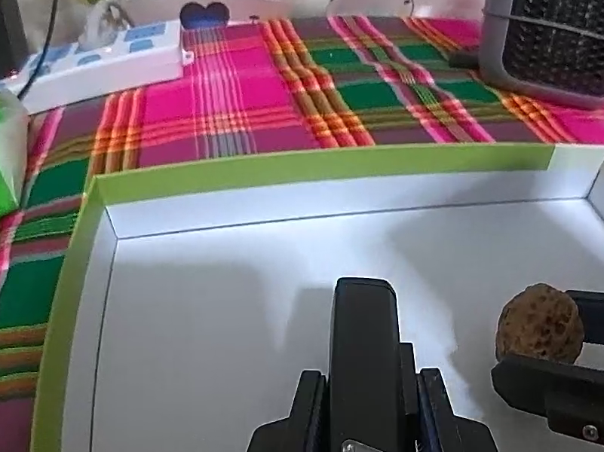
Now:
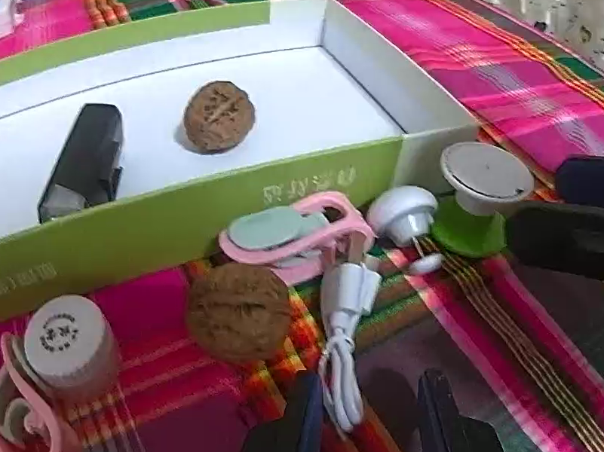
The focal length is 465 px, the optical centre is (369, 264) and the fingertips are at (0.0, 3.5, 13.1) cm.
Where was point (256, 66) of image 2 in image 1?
[518, 218]
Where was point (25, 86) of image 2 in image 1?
[226, 200]
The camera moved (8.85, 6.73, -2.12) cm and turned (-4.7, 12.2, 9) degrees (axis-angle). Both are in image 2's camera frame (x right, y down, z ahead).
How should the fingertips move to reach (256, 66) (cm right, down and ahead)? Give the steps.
Same point in image 1: (518, 218)
Lens distortion: too large to triangulate
Estimated depth ≈ 24.1 cm
Right of the camera ≈ -6.4 cm
Down from the camera ≈ -11.2 cm
Offset = (right, down, depth) − fingertips = (-6.4, -11.2, 24.1) − (0.0, 3.5, 13.1) = (-6.4, -14.7, 11.0) cm
Between the fingers? no
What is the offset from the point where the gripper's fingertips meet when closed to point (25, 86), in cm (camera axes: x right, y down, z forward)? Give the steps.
Same point in image 1: (226, 200)
Lens distortion: too large to triangulate
Estimated depth ≈ 18.6 cm
Right of the camera ≈ -18.5 cm
Down from the camera ≈ -9.6 cm
Offset = (right, down, depth) − fingertips = (-18.5, -9.6, 18.6) − (0.0, 3.5, 13.1) = (-18.5, -13.1, 5.5) cm
Between the fingers? no
